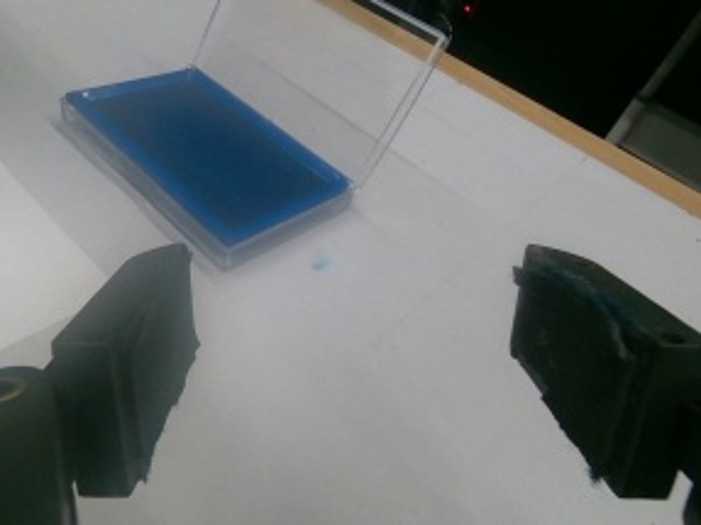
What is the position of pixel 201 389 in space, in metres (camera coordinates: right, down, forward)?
(-0.053, 0.045, 0.186)

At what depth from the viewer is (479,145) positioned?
382 mm

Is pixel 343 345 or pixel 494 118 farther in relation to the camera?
pixel 494 118

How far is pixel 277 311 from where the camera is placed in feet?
0.729

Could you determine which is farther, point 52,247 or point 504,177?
point 504,177

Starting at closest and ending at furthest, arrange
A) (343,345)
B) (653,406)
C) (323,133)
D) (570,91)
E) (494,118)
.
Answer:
1. (653,406)
2. (343,345)
3. (323,133)
4. (494,118)
5. (570,91)

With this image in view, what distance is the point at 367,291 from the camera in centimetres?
24.6

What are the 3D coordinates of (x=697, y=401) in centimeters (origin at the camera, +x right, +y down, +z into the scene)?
(4.6, 1.8, 7.3)

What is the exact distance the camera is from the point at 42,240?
0.212 meters

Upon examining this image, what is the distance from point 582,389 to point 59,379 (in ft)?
0.246

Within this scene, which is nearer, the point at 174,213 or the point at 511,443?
the point at 511,443

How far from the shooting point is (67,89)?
294 millimetres

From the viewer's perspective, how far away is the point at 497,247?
299 millimetres

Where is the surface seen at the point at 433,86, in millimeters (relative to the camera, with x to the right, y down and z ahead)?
(66, -142, 436)

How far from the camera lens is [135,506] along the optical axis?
152 millimetres

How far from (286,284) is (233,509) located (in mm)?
99

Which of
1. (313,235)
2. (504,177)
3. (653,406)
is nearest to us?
(653,406)

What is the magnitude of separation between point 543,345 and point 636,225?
0.308m

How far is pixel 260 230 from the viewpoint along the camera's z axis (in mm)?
234

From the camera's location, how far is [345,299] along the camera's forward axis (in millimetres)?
239

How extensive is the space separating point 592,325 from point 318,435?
0.126 meters

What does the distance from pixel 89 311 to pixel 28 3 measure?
389 mm

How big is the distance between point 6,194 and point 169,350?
0.194m
